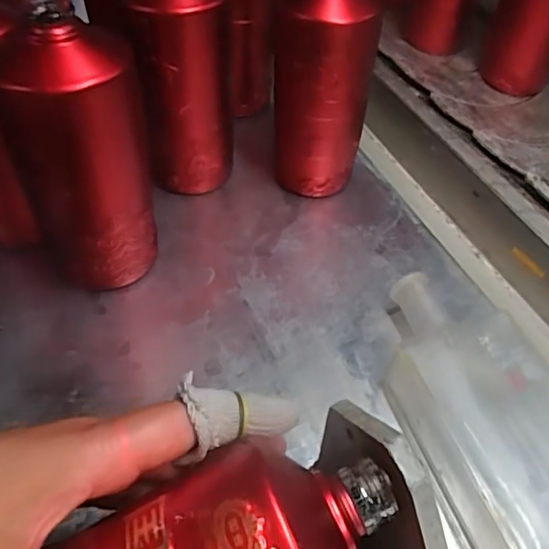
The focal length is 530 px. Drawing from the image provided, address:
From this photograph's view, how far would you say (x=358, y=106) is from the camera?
0.43 metres

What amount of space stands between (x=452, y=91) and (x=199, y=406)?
52.7cm

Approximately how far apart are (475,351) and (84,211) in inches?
10.67

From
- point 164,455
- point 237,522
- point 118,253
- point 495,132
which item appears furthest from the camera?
point 495,132

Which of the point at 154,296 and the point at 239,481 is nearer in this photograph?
the point at 239,481

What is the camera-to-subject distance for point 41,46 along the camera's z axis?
0.30 metres

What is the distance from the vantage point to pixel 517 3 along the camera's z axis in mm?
561

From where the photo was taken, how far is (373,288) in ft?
1.45

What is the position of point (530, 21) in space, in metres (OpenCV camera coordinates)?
(0.288, -0.285, 0.556)

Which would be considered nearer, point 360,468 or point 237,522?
point 237,522

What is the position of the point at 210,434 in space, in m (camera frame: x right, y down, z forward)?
(-0.025, 0.063, 0.223)

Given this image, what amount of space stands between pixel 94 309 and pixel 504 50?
53.2 cm

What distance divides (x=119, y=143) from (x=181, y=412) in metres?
0.20

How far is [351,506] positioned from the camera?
221 millimetres

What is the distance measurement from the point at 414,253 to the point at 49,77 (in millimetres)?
315

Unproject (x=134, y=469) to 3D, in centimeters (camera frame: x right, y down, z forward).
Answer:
(-5.2, 7.2, 21.3)

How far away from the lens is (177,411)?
0.22m

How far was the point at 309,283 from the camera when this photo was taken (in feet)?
1.46

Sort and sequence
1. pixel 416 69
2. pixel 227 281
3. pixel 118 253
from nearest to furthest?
pixel 118 253, pixel 227 281, pixel 416 69

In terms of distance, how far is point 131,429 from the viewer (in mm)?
217

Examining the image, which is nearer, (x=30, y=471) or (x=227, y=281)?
(x=30, y=471)

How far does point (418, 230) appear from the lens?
484 millimetres

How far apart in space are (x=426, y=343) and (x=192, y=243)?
0.731 ft
